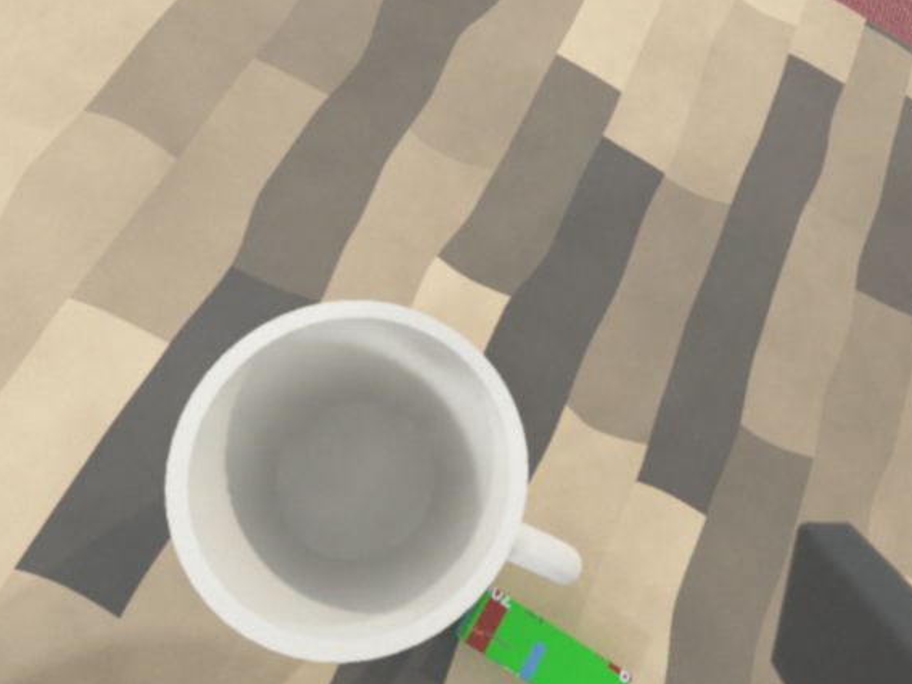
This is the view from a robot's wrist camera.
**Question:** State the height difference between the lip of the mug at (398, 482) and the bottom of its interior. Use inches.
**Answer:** 4.0

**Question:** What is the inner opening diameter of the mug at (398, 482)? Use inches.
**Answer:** 2.7

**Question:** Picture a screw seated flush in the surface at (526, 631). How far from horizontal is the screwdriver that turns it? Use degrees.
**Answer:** 90

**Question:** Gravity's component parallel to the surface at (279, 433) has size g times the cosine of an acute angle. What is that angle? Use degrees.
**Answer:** 7

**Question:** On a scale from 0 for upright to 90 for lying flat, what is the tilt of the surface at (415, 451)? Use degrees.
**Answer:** 90

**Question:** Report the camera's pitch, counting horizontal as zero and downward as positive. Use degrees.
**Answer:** 74

